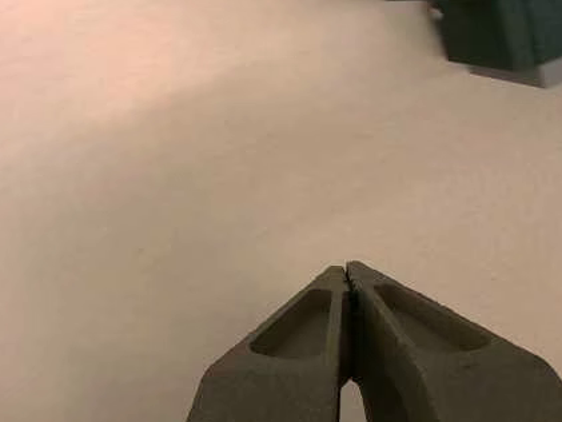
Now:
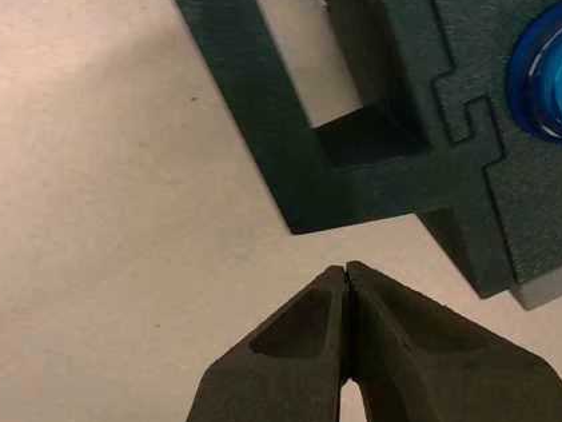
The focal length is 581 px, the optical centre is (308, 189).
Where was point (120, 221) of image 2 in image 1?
[239, 71]
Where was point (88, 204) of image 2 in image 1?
[219, 55]
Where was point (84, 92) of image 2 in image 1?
out of view
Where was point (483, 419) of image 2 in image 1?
on the gripper
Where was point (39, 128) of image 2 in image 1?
out of view
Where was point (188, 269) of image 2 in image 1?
[283, 119]
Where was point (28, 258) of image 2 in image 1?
[168, 93]
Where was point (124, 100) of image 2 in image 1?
out of view
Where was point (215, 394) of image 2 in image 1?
on the gripper
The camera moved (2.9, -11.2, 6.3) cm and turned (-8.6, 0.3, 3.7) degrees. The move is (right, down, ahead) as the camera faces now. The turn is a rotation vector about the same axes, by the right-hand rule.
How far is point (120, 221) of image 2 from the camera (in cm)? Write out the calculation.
In image 1: (239, 71)
Lens distortion: small
With the camera's turn undone = (239, 71) rotated by (8.6, -0.3, -3.7) degrees = (222, -18)
Disparity in y = -18 − 221 = -239 px
Pixels from centre = -18 − 189 = -207 px
Depth = (focal length × move down − pixels from centre × move ahead) / disparity = (581 × (-11.2) − (-207) × 6.3) / (-239) = (-6507.2 − (-1304.1)) / (-239) = -5203.1 / (-239) = 21.8 cm
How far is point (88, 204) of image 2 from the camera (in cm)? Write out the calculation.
In image 1: (219, 55)
Lens distortion: small
With the camera's turn undone = (219, 55) rotated by (8.6, -0.3, -3.7) degrees = (200, -34)
Disparity in y = -34 − 204 = -238 px
Pixels from centre = -34 − 189 = -223 px
Depth = (focal length × move down − pixels from centre × move ahead) / disparity = (581 × (-11.2) − (-223) × 6.3) / (-238) = (-6507.2 − (-1404.9)) / (-238) = -5102.3 / (-238) = 21.4 cm
